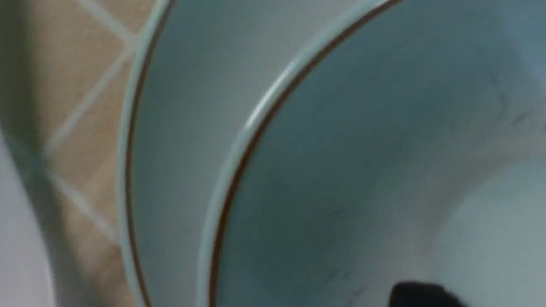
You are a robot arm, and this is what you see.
### Determine whether pixel (366, 292) is located at a distance greater than 0.07 m from the camera.
1: No 2: Yes
2: Yes

### please estimate depth for pixel (323, 42)
1: 0.061 m 2: 0.100 m 3: 0.164 m
3: 0.164 m

### Camera-to-pixel (275, 254) range?
1: 0.176 m 2: 0.093 m 3: 0.049 m 4: 0.333 m
1: 0.176 m

### If you measured straight from pixel (64, 74) to pixel (504, 13) with a ruler, what would you get?
1: 0.058 m 2: 0.103 m 3: 0.033 m 4: 0.183 m
2: 0.103 m

### Tell me how far into the scene pixel (456, 77) sits, measured from the camera.
1: 0.310 m 2: 0.097 m 3: 0.054 m 4: 0.173 m
4: 0.173 m

### what depth is pixel (504, 13) at
1: 0.053 m 2: 0.030 m 3: 0.167 m 4: 0.094 m
3: 0.167 m

### How far is pixel (159, 87) from where the picture was taken?
1: 0.081 m 2: 0.164 m 3: 0.334 m
2: 0.164 m

